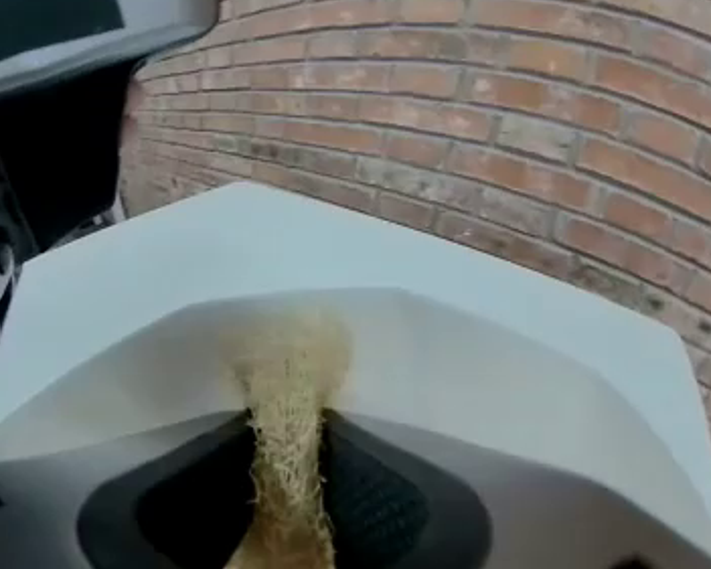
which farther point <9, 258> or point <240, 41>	point <240, 41>
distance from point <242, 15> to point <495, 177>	0.669 metres
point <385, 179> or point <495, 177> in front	point <495, 177>
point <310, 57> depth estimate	0.524 metres
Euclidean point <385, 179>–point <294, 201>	0.184 metres
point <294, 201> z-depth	0.545 metres
